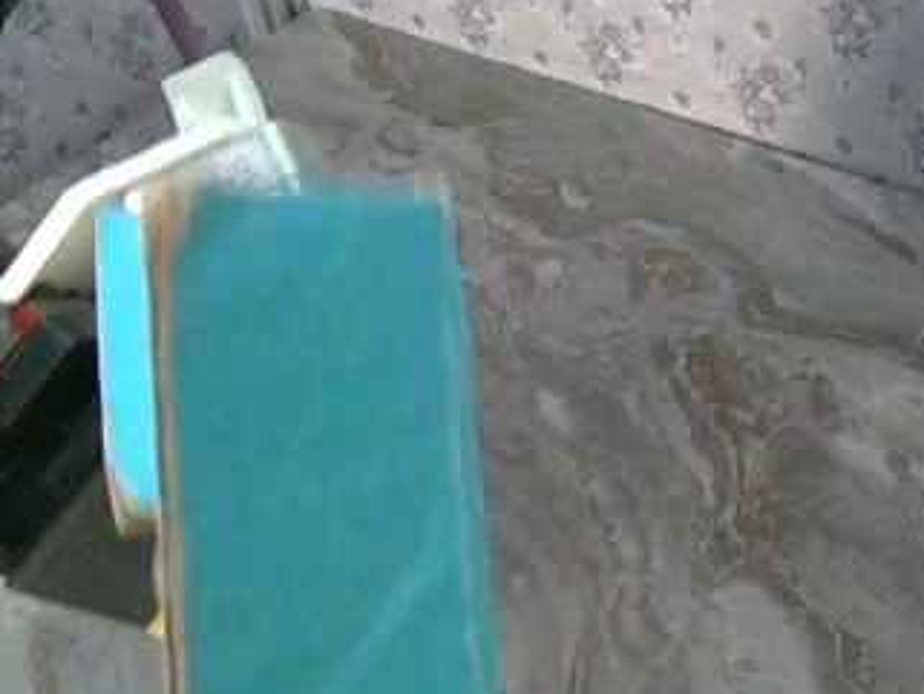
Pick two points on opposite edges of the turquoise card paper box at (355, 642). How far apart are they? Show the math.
Actual size ≈ 1.8 cm
Edge pixels: (171, 642), (493, 642)
Apparent size = 493 − 171 = 322 px
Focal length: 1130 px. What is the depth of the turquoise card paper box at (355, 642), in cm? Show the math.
Distance from the camera = focal length × actual size ÷ apparent size = 1130 × 1.8 ÷ 322 = 6.3 cm
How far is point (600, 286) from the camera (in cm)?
64.6
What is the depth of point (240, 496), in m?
0.06
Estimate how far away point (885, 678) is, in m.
0.47
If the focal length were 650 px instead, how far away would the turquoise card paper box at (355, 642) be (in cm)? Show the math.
Distance from the camera = focal length × actual size ÷ apparent size = 650 × 1.8 ÷ 322 = 3.6 cm
